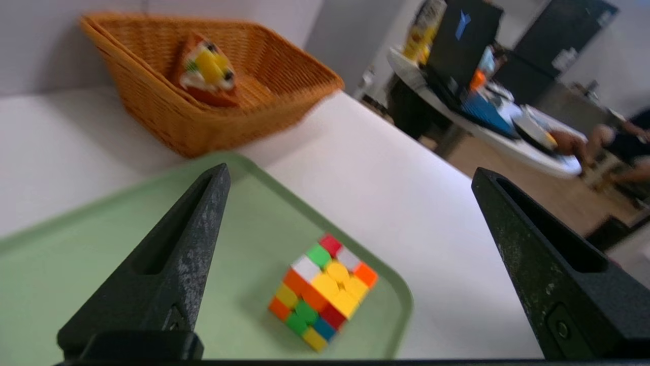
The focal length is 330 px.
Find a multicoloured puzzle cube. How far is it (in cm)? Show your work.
Position in the image: (330, 280)
Endpoints: (290, 328), (353, 253)
Span in the image = √((353 - 290)² + (328 - 253)²) = 98 px
Real span ≈ 7.7 cm
Depth = focal length · real span / span in the image = 330 · 7.7 / 98 = 25.9 cm
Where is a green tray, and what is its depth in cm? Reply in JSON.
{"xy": [59, 258], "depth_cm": 22.8}
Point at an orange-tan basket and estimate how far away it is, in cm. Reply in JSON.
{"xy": [285, 80], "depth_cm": 53.2}
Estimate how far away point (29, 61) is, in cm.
31.1
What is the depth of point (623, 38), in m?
2.445
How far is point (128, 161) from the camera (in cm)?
32.4
